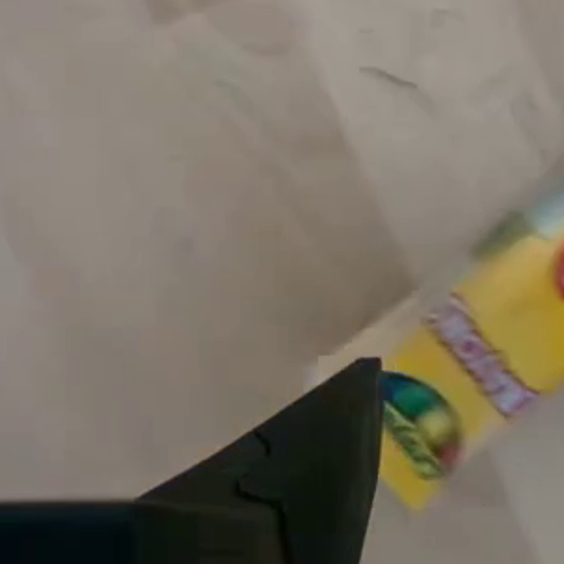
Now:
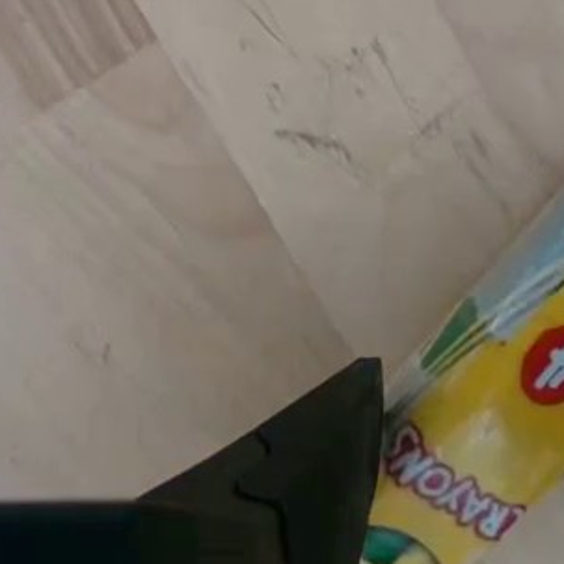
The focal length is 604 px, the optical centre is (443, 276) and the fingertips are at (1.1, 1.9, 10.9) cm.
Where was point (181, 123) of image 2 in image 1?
[282, 52]
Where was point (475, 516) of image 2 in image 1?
[496, 389]
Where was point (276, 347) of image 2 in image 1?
[338, 245]
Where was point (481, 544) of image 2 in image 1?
[496, 417]
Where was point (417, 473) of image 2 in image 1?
[456, 335]
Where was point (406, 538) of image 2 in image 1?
[434, 394]
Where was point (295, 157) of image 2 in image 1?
[376, 90]
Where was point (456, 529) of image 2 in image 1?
[479, 397]
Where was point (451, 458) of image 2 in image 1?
[485, 331]
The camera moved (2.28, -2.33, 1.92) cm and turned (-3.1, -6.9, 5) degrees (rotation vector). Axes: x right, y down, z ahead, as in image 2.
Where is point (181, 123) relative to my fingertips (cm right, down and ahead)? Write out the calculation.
In image 1: (282, 52)
Lens distortion: small
Without the rotation = (282, 52) rotated by (3.1, 6.9, -5) degrees = (335, 32)
Disparity in x = 335 - 181 = 154 px
Pixels from centre = 335 - 443 = -108 px
Depth = (focal length × move right - pixels from centre × move ahead) / disparity = (604 × 2.28 - (-108) × 1.92) / 154 = (1377.12 - (-207.36)) / 154 = 1584.48 / 154 = 10.3 cm
Right of the camera = (x - centre x) × depth / focal length = (181 - 443) × 10.3 / 604 = -4.5 cm
Down from the camera = (y - centre y) × depth / focal length = (123 - 276) × 10.3 / 604 = -2.6 cm
From the fingertips = (right, down, depth) - fingertips = (-4.5, -2.6, 10.3) - (1.1, 1.9, 10.9) = (-5.6, -4.5, -0.6) cm
Would closing now pinch that exact spot? no
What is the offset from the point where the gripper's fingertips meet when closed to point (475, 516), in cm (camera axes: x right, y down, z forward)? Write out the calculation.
In image 1: (496, 389)
Lens distortion: small
Without the rotation = (496, 389) rotated by (3.1, 6.9, -5) degrees = (578, 349)
Disparity in y = 349 - 516 = -167 px
Pixels from centre = 349 - 276 = 73 px
Depth = (focal length × move down - pixels from centre × move ahead) / disparity = (604 × (-2.33) - 73 × 1.92) / (-167) = (-1407.32 - 140.16) / (-167) = -1547.48 / (-167) = 9.3 cm
Right of the camera = (x - centre x) × depth / focal length = (475 - 443) × 9.3 / 604 = 0.5 cm
Down from the camera = (y - centre y) × depth / focal length = (516 - 276) × 9.3 / 604 = 3.7 cm
From the fingertips = (right, down, depth) - fingertips = (0.5, 3.7, 9.3) - (1.1, 1.9, 10.9) = (-0.6, 1.8, -1.6) cm
Would closing now pinch that exact spot? maybe
